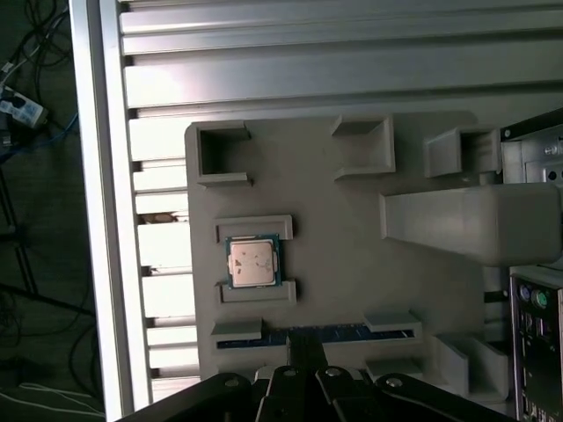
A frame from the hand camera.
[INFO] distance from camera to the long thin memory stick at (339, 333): 0.248 m
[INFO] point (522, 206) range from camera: 0.119 m
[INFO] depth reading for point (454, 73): 0.263 m
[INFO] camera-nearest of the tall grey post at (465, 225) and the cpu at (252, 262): the tall grey post
